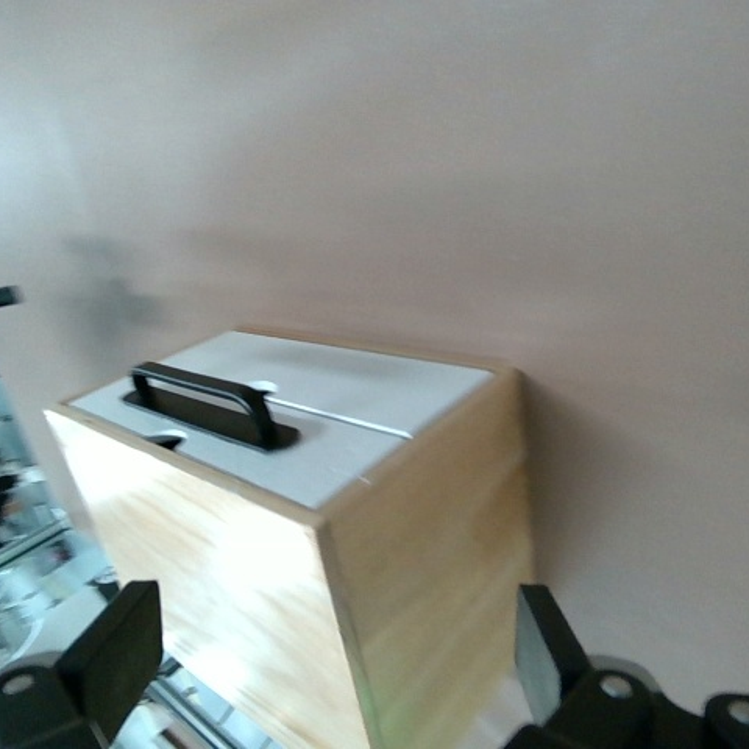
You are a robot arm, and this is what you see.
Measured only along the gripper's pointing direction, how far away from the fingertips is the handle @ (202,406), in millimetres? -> about 283 millimetres
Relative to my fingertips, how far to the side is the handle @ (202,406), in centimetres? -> left by 12.1 centimetres
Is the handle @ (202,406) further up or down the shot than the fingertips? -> up
